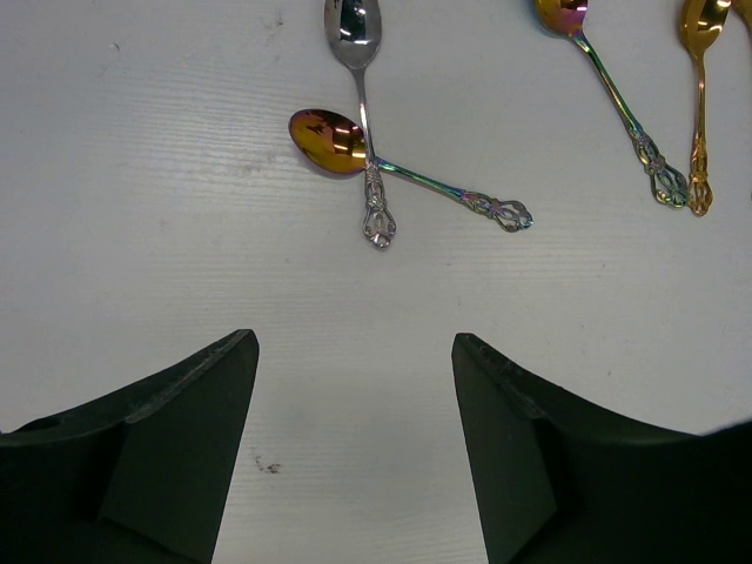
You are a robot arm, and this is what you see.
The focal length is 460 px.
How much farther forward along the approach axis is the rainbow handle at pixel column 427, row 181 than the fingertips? Along the gripper's pointing direction, the rainbow handle at pixel column 427, row 181 lies ahead of the fingertips by 0.152 meters.
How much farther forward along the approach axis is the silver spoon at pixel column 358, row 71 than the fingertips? Along the gripper's pointing direction, the silver spoon at pixel column 358, row 71 lies ahead of the fingertips by 0.200 meters.
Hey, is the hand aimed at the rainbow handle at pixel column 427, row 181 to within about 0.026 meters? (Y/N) N
